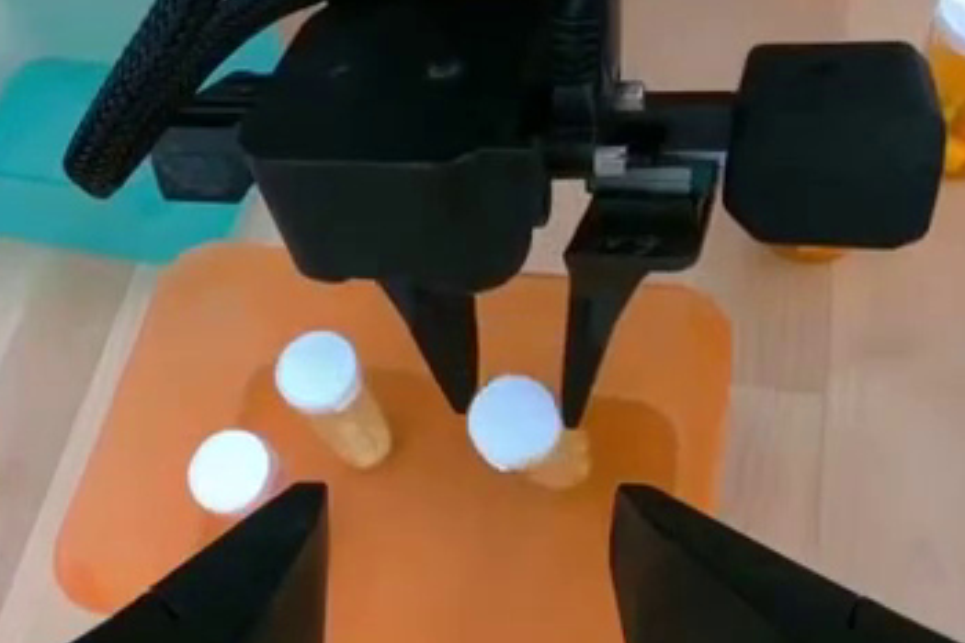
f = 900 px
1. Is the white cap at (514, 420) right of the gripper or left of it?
Right!
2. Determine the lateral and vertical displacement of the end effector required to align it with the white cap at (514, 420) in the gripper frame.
You'd move 2.7 cm to the right and 4.3 cm down.
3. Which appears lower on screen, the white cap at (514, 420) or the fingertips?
In the picture, the fingertips appear lower than the white cap at (514, 420).
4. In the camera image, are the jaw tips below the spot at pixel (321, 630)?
No.
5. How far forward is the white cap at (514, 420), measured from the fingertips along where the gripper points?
The white cap at (514, 420): 14.5 cm.
